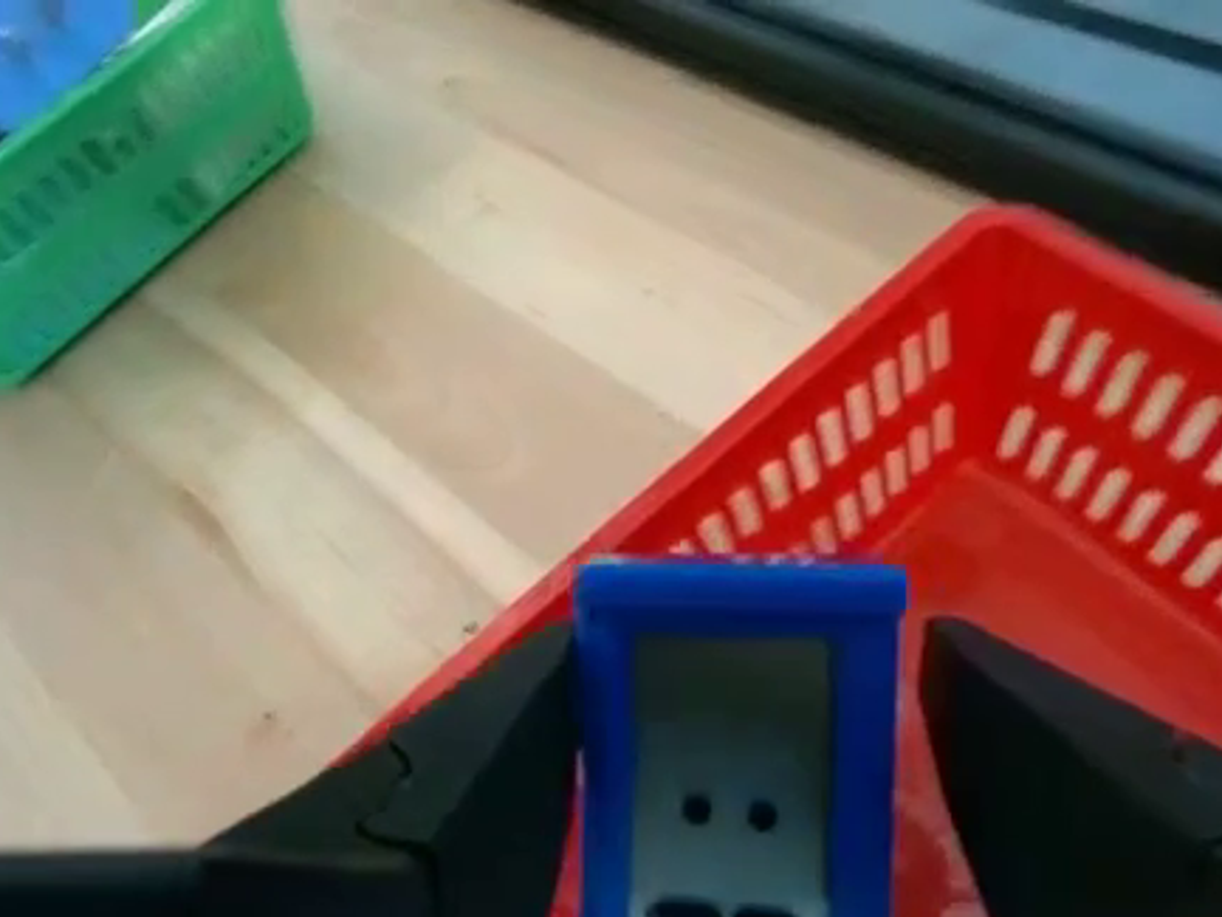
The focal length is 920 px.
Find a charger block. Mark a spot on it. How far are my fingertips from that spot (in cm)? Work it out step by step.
Where the fingertips would meet: pixel (765, 658), depth: about 10.9 cm
Charger block: pixel (740, 653), depth: about 9.4 cm
Ahead = object depth - fingertip depth = 9.4 - 10.9 = -1.5 cm
Right of the fingertips: about -0.4 cm
Down from the fingertips: about -0.3 cm
Straight-line distance = sqrt(ahead^2 + right^2 + down^2) = sqrt((-1.5)^2 + (-0.4)^2 + (-0.3)^2) = 1.6 cm
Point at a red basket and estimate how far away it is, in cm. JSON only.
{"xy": [1135, 492], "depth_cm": 16.2}
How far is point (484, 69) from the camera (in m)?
0.299
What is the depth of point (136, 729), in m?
0.199
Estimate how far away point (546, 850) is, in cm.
8.7
